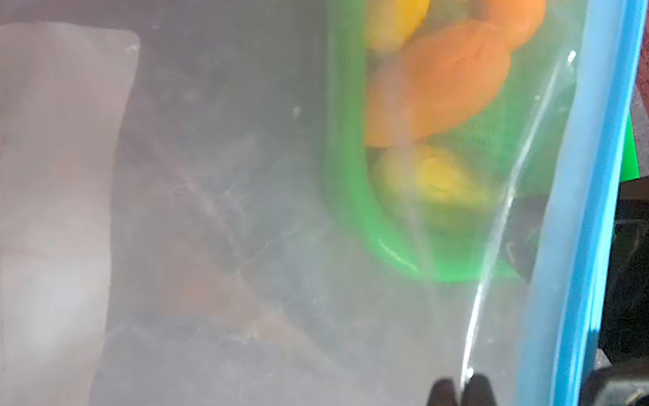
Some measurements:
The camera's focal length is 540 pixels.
The spot at pixel (175, 401) has a depth from the camera of 33.1 cm.
The spot at pixel (175, 401) lies at a distance from the spot at pixel (43, 379) of about 6.0 cm.
From the viewpoint of this photo, the spot at pixel (644, 251) is 18.6 cm away.
The spot at pixel (557, 275) appears at a camera distance of 11.1 cm.
The distance between the lens and the spot at pixel (626, 72) is 9.7 cm.
The 3D distance between the spot at pixel (626, 72) and the spot at pixel (557, 275) comes to 4.2 cm.
